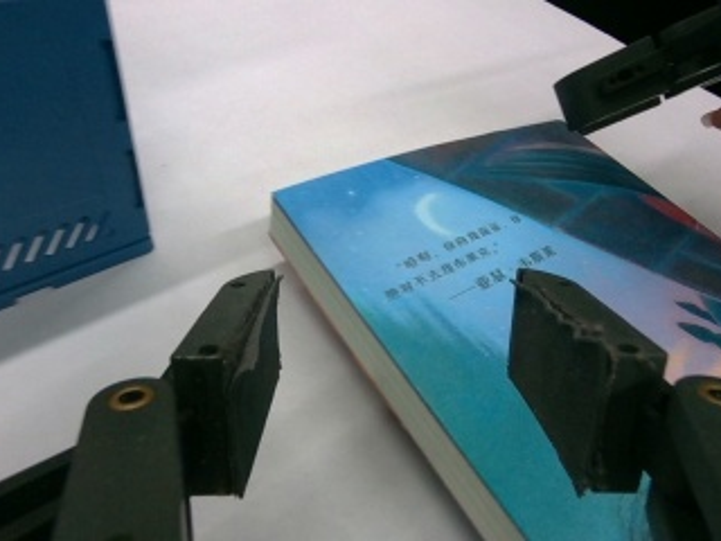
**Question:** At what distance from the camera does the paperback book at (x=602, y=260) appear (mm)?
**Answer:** About 183 mm.

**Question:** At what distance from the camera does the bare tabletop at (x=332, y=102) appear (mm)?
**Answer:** About 285 mm.

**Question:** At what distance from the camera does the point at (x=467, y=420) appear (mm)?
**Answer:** About 129 mm.

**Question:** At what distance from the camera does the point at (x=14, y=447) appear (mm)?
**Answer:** About 135 mm.

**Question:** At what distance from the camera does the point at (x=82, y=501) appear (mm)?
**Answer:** About 48 mm.

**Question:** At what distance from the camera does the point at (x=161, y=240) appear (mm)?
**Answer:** About 194 mm.

